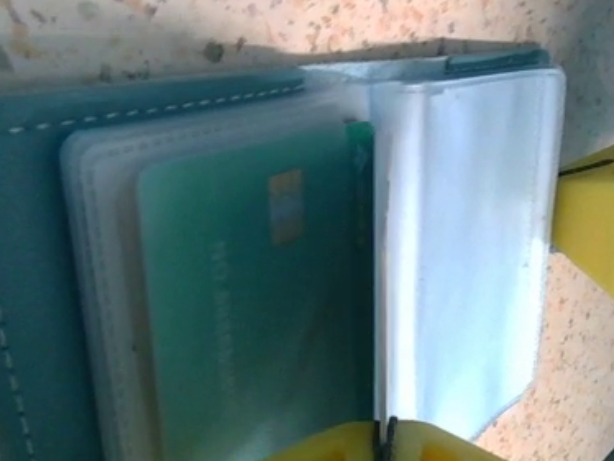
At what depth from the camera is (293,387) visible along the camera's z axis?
0.118m

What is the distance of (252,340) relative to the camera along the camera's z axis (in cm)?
10.8

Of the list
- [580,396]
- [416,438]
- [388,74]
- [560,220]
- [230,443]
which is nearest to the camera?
[416,438]

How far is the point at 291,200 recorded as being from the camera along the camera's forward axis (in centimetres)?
11.0

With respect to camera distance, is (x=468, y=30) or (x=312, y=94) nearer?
(x=312, y=94)

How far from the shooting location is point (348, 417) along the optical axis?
0.132m

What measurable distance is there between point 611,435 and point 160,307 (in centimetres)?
30.7

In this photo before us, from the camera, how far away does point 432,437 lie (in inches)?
3.24

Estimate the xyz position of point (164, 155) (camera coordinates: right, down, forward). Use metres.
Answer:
(-0.019, -0.010, 0.090)

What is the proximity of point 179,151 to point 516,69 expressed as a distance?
0.327ft

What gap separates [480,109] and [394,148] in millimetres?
28

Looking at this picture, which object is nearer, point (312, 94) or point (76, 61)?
point (76, 61)

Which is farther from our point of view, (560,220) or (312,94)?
(560,220)

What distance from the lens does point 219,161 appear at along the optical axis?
3.82 inches

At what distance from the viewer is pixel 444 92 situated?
5.12 inches

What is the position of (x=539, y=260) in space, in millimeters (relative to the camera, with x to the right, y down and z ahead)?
(63, 8, 169)

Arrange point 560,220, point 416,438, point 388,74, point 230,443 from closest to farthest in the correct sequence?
point 416,438 < point 230,443 < point 388,74 < point 560,220

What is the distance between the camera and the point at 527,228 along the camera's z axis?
0.540 feet

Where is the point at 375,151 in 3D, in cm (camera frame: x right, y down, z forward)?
(1.4, -1.6, 12.6)

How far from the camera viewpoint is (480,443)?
202mm

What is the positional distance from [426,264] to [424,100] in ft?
0.116

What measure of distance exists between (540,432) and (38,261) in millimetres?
214

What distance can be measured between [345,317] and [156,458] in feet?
0.147
